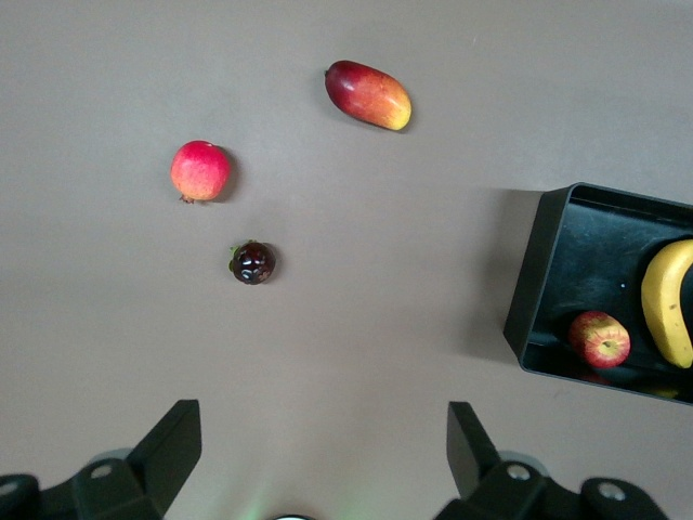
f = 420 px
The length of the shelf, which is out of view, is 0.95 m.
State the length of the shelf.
The shelf is 0.95 m long.
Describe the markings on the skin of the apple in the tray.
The apple has red skin with yellowish streaks and speckles.
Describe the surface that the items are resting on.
The items are on a plain, smooth light grey surface.
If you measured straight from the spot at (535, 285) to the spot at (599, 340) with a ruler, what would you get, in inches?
~4.6 in
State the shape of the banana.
Long and curved
